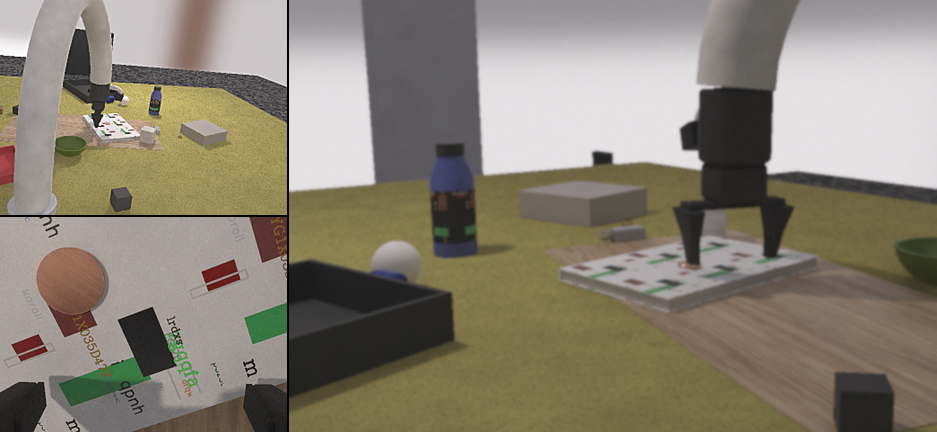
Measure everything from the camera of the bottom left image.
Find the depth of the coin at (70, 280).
~10.0 cm
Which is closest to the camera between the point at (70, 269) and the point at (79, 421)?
The point at (70, 269)
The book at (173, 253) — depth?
~9.8 cm
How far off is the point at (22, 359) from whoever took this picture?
~11.2 cm
